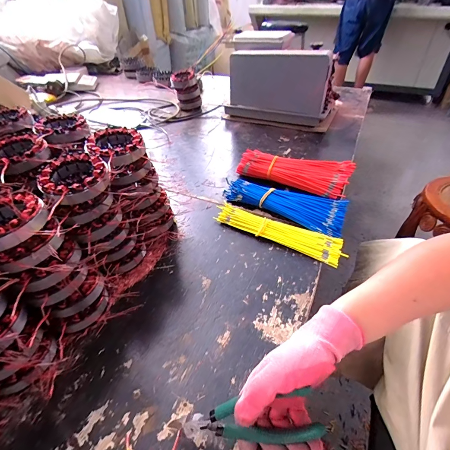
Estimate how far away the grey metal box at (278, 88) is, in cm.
87.3
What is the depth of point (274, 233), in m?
0.54
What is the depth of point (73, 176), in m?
0.38
